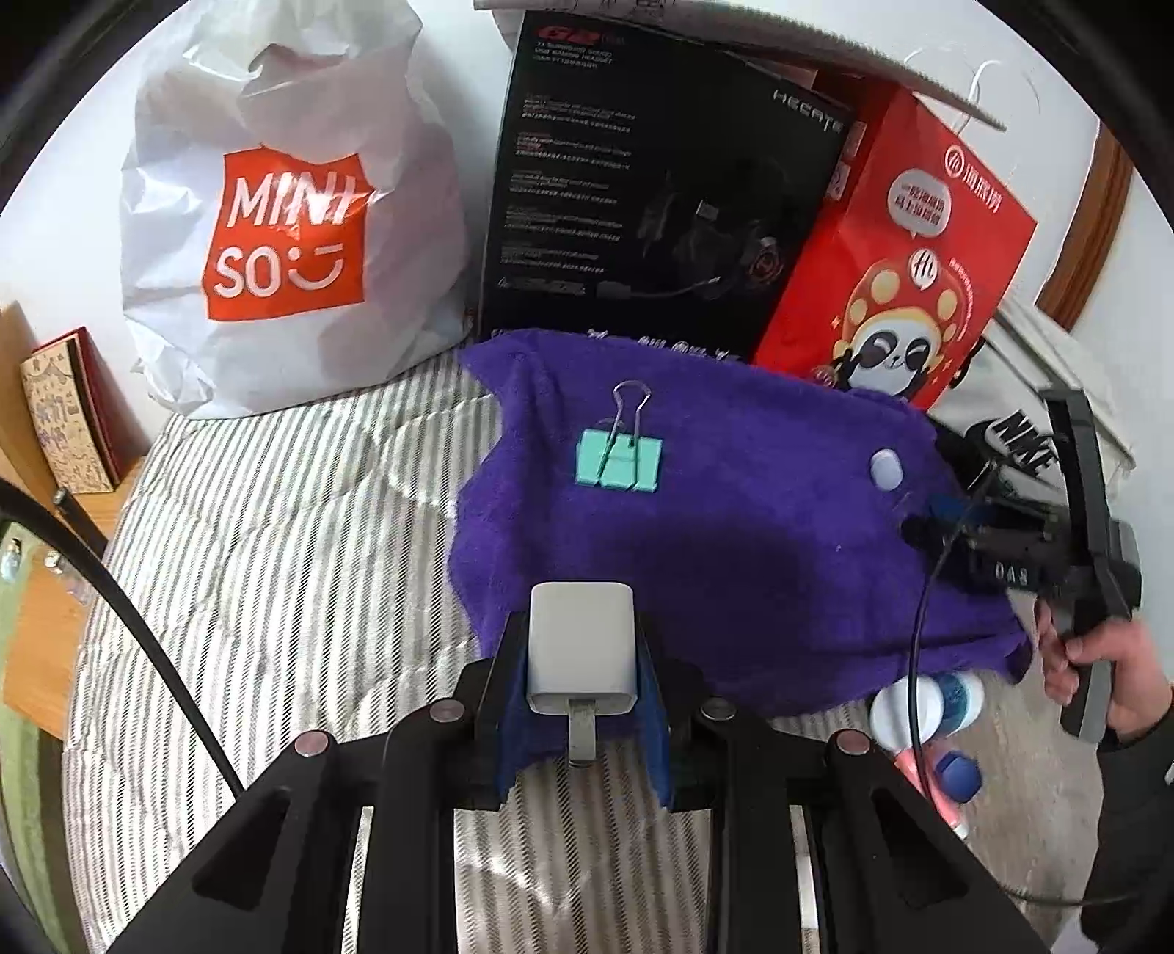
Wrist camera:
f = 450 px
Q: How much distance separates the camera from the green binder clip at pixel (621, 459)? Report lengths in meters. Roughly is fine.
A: ~0.23 m.
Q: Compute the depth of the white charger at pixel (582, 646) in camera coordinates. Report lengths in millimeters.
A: ~100 mm.
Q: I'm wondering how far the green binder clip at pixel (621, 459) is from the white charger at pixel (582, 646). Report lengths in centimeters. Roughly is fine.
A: ~14 cm.
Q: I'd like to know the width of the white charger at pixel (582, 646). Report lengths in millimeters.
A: ~25 mm.
